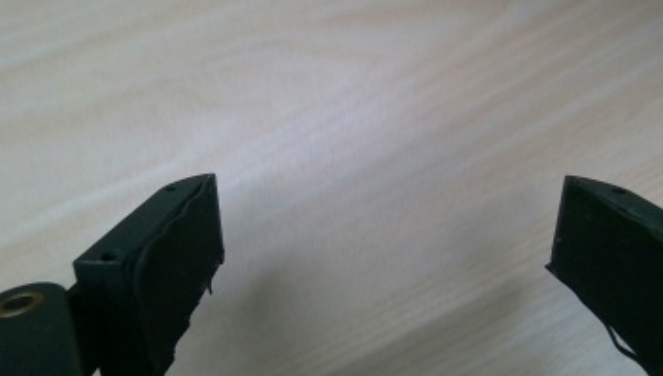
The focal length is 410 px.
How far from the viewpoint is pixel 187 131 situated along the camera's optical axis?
13.6 cm

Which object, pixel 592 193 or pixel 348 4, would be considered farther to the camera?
pixel 348 4

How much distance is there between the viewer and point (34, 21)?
0.157m

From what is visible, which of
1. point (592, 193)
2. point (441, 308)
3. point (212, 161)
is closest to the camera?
point (592, 193)

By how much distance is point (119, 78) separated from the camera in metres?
0.145

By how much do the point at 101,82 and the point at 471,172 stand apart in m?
0.129

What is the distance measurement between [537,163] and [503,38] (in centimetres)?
4.7

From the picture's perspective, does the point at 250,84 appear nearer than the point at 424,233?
No

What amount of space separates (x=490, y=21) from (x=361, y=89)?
0.176 ft

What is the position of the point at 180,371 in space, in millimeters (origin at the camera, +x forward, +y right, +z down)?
(112, -40, 49)

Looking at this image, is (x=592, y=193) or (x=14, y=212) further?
(x=14, y=212)

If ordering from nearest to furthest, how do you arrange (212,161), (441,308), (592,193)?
1. (592,193)
2. (441,308)
3. (212,161)

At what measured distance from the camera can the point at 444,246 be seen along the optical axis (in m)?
0.117

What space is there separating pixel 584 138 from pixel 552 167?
0.015 metres

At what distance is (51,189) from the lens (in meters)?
0.133

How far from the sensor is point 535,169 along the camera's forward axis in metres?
0.122

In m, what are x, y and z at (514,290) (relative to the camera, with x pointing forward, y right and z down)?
(0.112, 0.051, 0.028)

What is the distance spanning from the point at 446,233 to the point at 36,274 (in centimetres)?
12.0

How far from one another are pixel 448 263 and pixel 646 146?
0.074 m

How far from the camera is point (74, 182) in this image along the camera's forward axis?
13.3 cm

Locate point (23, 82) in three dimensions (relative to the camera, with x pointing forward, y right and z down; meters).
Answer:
(0.148, -0.108, -0.037)

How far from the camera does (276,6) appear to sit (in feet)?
0.495

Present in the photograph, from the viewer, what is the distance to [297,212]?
124 millimetres
